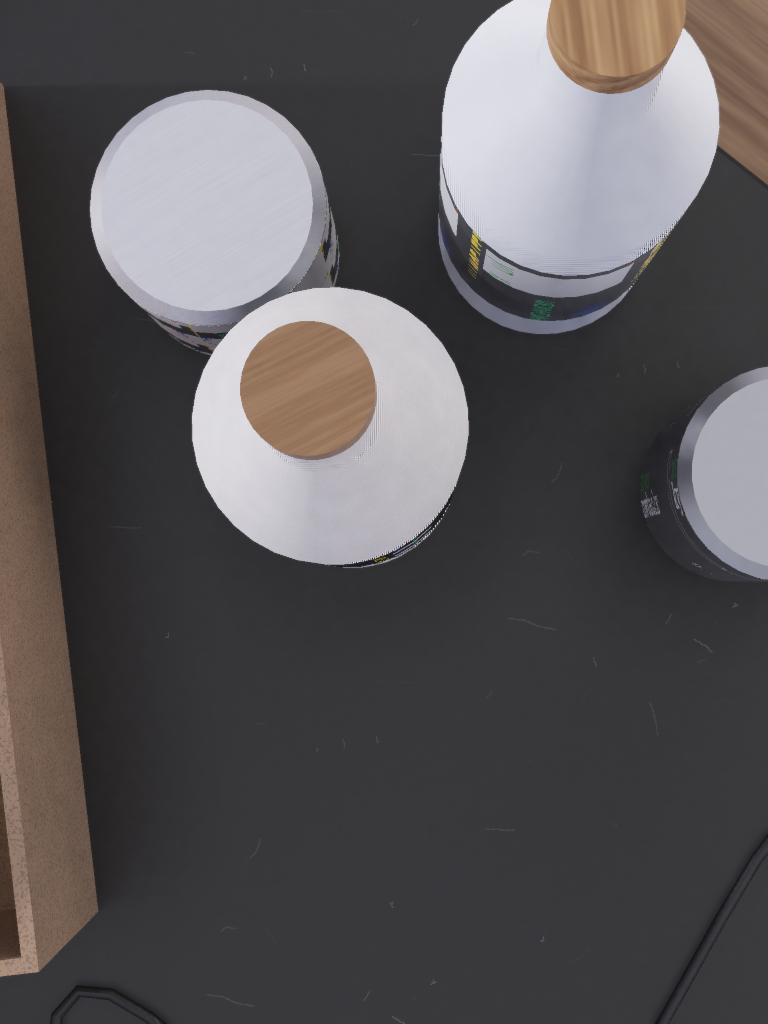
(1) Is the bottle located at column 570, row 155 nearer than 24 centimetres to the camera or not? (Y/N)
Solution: N
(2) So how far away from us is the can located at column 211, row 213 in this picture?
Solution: about 67.4 centimetres
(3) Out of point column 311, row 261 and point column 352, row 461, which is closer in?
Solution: point column 352, row 461
